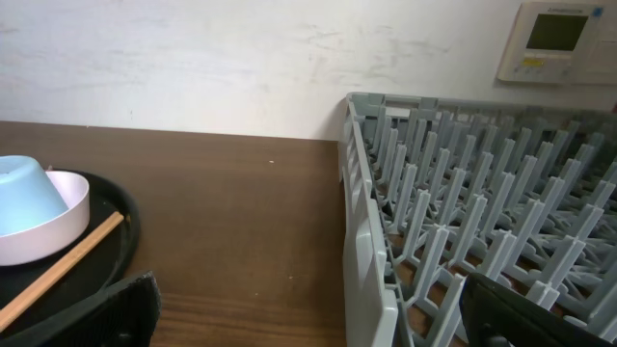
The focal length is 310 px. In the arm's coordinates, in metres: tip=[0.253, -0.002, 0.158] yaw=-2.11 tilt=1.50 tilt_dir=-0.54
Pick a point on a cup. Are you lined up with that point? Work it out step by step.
Cup: pixel (23, 193)
Where the gripper would land if it went straight down: below the image
Error right in the image ≈ -0.266 m
Error up in the image ≈ 0.179 m
Image right, in the arm's axes = (cos(yaw), sin(yaw)) = (cos(-2.11), sin(-2.11)) = (-0.513, -0.858)
Image up, in the arm's axes = (-sin(yaw), cos(yaw)) = (0.858, -0.513)
Move = error right * image right + error up * image up = -0.266 * (-0.513, -0.858) + 0.179 * (0.858, -0.513) = (0.290, 0.136) m
New position = tip + move = (0.253, -0.002) + (0.290, 0.136) = (0.543, 0.134) m
Distance to move = sqrt(0.290^2 + 0.136^2) = 0.320 m
Lined up (within 0.02 m)? 0.320 >= 0.02, so no
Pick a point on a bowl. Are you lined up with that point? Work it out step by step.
Bowl: pixel (53, 226)
Where the gripper would land if it went straight down: below the image
Error right in the image ≈ -0.245 m
Error up in the image ≈ 0.172 m
Image right, in the arm's axes = (cos(yaw), sin(yaw)) = (cos(-2.11), sin(-2.11)) = (-0.513, -0.858)
Image up, in the arm's axes = (-sin(yaw), cos(yaw)) = (0.858, -0.513)
Move = error right * image right + error up * image up = -0.245 * (-0.513, -0.858) + 0.172 * (0.858, -0.513) = (0.273, 0.122) m
New position = tip + move = (0.253, -0.002) + (0.273, 0.122) = (0.526, 0.120) m
Distance to move = sqrt(0.273^2 + 0.122^2) = 0.299 m
Lined up (within 0.02 m)? 0.299 >= 0.02, so no
